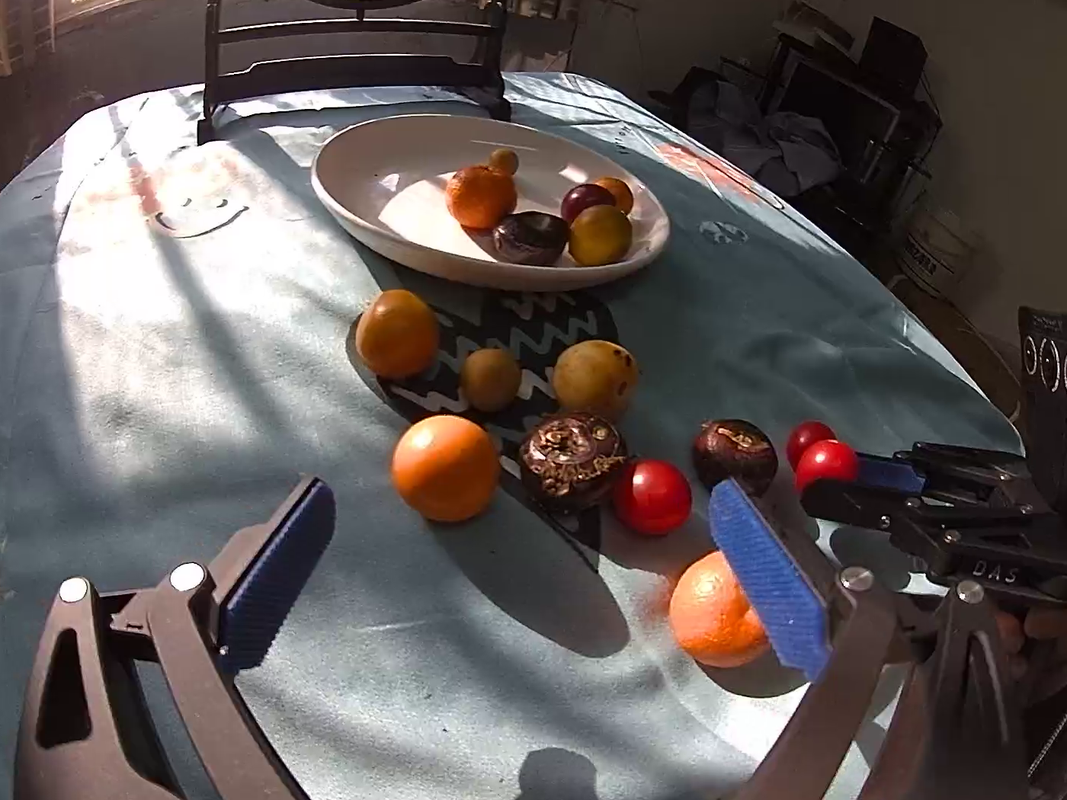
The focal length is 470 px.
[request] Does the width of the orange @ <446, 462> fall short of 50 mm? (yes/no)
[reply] Yes.
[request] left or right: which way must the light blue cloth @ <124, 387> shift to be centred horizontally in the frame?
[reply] Right.
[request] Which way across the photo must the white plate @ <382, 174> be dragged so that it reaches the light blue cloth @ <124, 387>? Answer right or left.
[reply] Left.
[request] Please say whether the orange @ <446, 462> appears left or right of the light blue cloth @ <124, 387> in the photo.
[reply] Right.
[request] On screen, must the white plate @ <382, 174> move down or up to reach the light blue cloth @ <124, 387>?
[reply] Down.
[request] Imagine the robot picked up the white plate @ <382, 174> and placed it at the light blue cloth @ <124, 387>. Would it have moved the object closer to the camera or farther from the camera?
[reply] Closer.
